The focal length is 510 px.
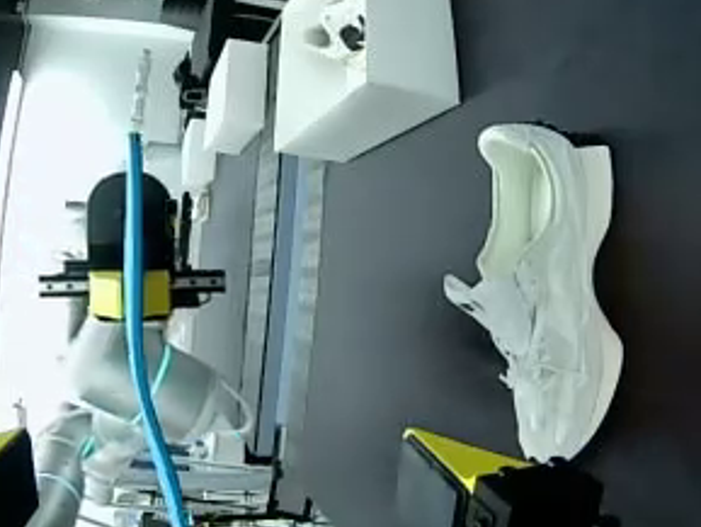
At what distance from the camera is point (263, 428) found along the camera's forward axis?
1.363m

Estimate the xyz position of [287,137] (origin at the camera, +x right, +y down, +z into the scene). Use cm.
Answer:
(-11.1, -23.2, 91.6)

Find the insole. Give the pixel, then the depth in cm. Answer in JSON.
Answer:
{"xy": [137, 239], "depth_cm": 22.5}

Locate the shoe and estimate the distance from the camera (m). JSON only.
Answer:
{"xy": [549, 287], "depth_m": 0.378}

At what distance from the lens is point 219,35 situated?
3350 millimetres

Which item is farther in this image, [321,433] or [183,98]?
[183,98]

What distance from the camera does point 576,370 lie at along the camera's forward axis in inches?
14.92

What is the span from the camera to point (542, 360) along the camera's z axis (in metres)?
0.375

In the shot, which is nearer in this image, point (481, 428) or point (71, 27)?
point (481, 428)

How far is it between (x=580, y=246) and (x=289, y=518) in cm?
196.9

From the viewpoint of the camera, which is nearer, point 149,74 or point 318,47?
point 318,47

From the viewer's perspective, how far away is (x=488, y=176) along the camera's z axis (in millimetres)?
583

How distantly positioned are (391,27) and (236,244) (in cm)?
133.2

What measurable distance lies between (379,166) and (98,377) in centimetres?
56.0

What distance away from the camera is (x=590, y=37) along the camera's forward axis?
42.8cm

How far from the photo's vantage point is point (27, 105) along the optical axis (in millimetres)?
4086

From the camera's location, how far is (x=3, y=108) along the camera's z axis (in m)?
3.919

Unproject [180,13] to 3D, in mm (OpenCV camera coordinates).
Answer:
(-1429, -2280, 4030)

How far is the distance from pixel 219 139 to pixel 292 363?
3.100 feet
